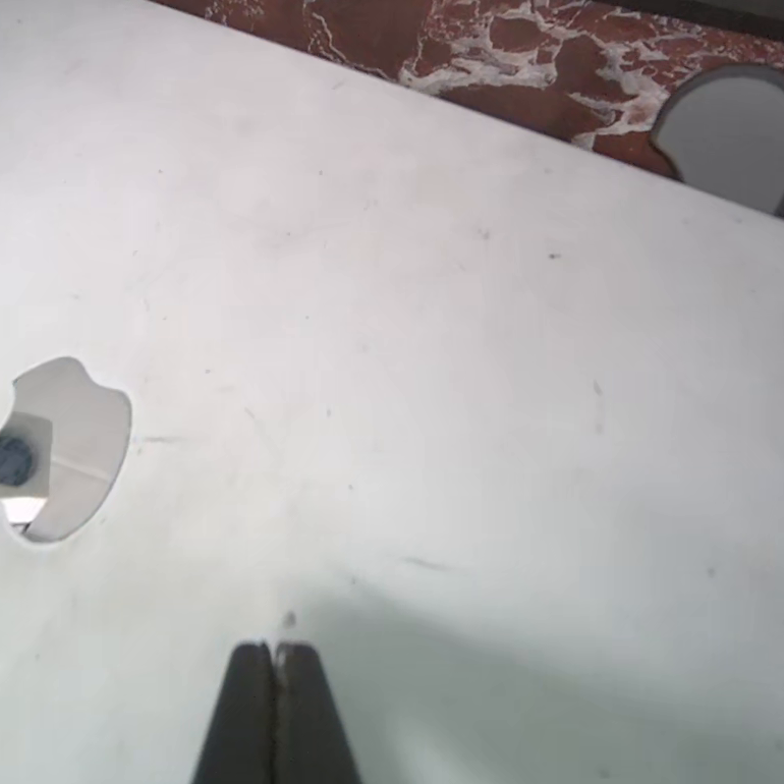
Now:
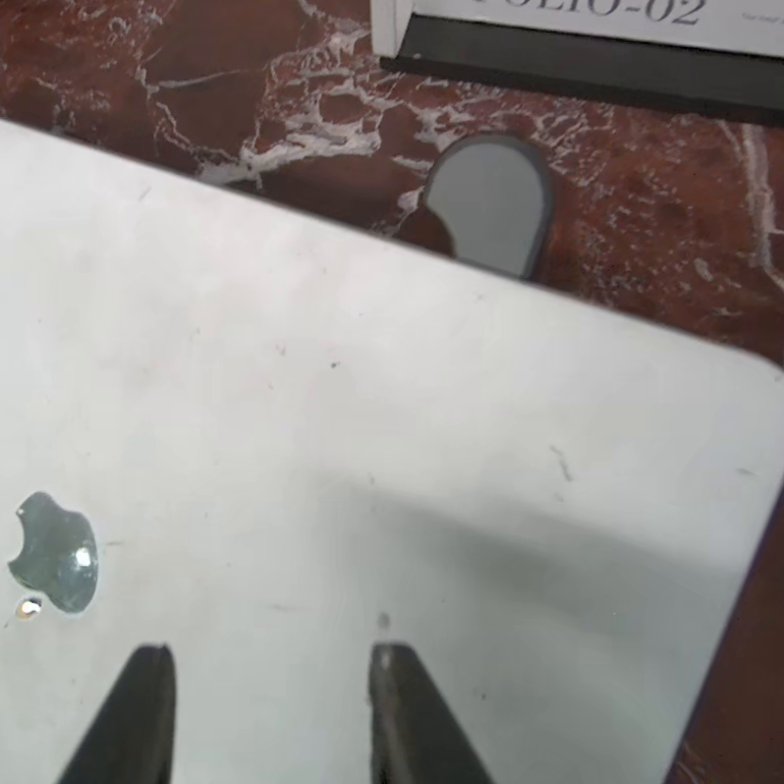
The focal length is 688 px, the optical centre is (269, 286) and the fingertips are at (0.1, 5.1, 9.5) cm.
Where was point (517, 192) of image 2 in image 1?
[775, 129]
